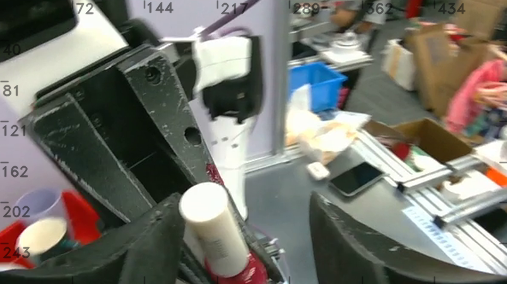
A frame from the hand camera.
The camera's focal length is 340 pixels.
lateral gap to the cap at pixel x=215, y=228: Left: 0.9 centimeters
